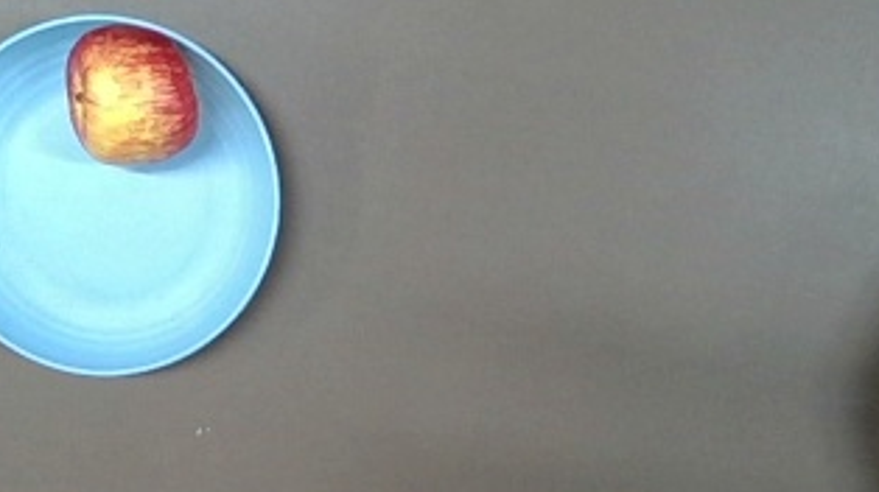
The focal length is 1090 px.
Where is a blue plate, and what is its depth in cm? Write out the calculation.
Pixel: (68, 258)
Edge pixels: (103, 15), (103, 375)
Apparent size = 375 - 15 = 360 px
Real size ≈ 19.8 cm
Distance = focal length · real size / apparent size = 1090 · 19.8 / 360 = 60.0 cm
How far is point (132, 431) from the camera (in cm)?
64.6
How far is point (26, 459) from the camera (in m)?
0.65
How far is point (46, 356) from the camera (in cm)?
61.6
